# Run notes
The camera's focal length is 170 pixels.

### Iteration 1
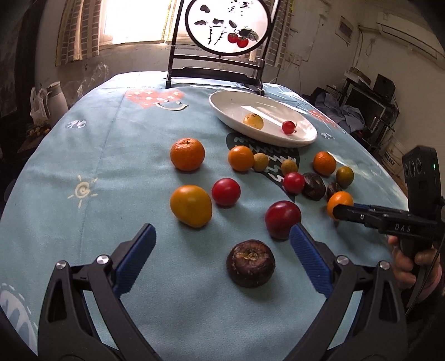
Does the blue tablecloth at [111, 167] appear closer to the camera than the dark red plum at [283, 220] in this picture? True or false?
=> false
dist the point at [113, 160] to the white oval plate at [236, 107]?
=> 0.32 meters
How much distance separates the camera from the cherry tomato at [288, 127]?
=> 0.34 meters
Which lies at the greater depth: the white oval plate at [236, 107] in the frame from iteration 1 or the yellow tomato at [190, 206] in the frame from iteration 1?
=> the white oval plate

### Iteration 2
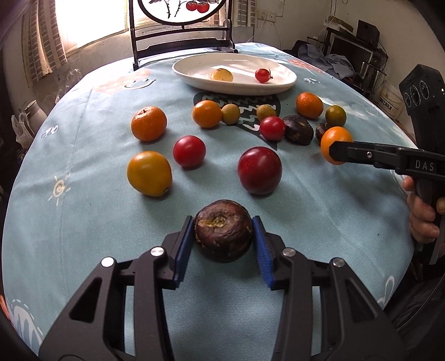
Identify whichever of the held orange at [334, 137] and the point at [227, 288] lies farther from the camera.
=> the held orange at [334, 137]

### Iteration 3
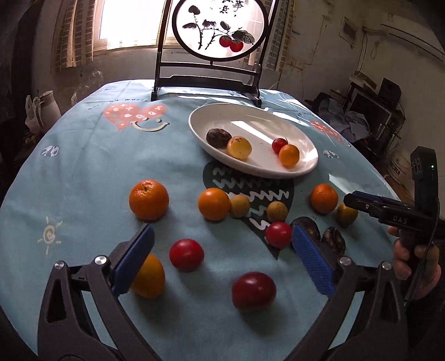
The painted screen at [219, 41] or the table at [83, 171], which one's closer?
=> the table
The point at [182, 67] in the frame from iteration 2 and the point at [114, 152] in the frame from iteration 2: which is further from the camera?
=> the point at [182, 67] in the frame from iteration 2
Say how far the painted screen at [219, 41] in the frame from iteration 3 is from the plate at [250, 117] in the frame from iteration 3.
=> 0.29 meters
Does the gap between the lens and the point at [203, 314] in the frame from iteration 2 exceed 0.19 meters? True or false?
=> false
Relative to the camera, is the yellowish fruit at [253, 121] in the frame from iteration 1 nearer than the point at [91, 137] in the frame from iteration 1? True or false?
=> false
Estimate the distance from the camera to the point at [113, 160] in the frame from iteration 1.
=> 0.20 meters
